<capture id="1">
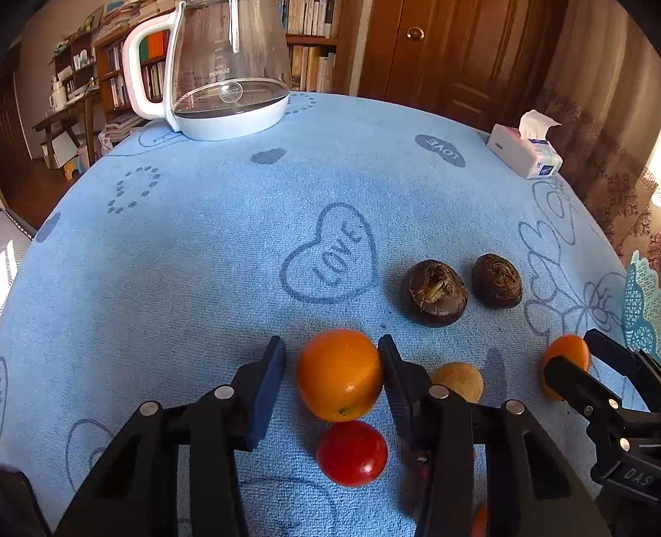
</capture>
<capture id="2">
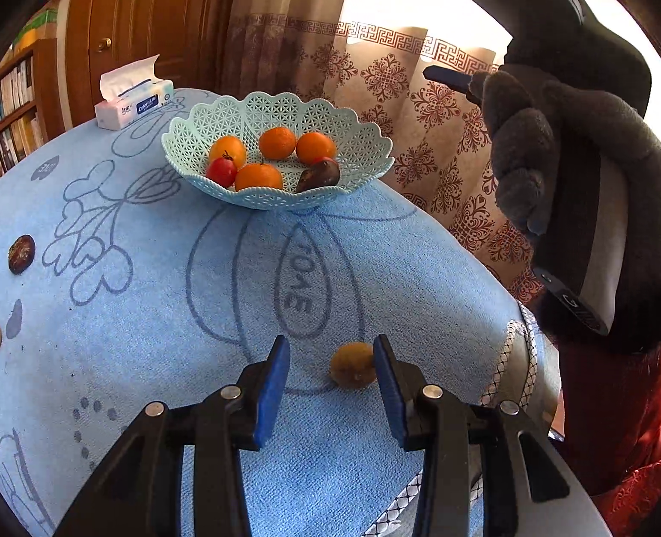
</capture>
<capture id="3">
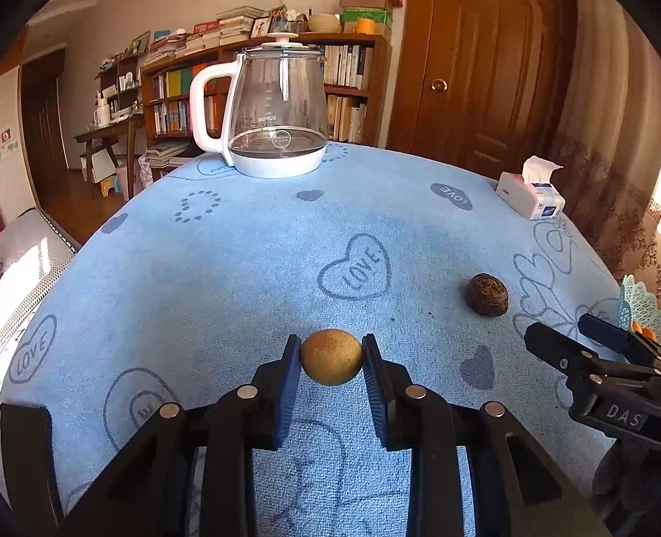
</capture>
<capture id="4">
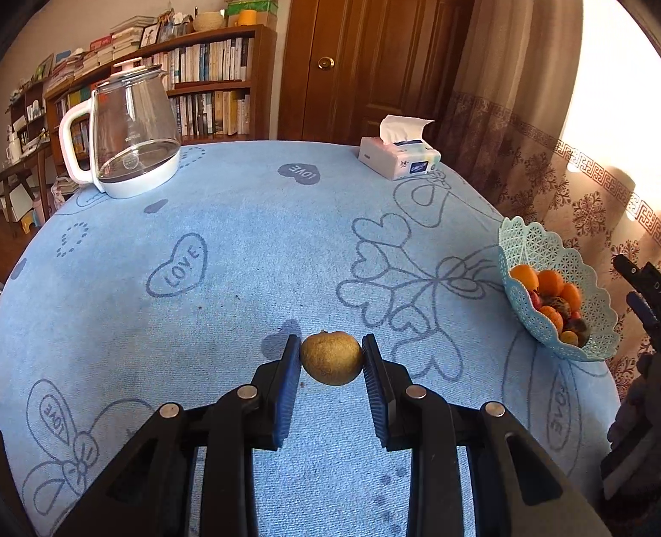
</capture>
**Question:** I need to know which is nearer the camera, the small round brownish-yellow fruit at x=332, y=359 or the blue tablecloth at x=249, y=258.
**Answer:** The small round brownish-yellow fruit is nearer the lens.

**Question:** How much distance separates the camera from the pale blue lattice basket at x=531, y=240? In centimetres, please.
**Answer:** It's 28.9 cm away.

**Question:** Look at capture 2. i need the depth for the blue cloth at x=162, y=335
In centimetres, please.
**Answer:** Maybe 13.3 cm.

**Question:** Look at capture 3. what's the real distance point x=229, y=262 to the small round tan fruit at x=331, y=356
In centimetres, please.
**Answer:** They're about 13.8 cm apart.

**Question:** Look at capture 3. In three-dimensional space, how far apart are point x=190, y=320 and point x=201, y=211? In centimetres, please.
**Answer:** 13.8 cm or so.

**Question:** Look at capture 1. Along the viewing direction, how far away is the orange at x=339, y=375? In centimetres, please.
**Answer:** 9.2 cm or so.

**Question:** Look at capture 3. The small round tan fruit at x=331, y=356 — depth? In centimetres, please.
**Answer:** I'd estimate 10.7 cm.

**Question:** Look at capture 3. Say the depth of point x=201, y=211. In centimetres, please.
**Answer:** Somewhere near 25.4 cm.

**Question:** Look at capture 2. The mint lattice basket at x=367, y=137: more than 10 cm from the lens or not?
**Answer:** Yep.

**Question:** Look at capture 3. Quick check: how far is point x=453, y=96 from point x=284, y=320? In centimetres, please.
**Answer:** Estimated: 129.6 cm.

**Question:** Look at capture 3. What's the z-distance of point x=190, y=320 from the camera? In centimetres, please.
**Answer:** Depth: 16.4 cm.

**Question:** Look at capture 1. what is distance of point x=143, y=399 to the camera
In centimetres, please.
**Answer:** Looks like 9.6 cm.

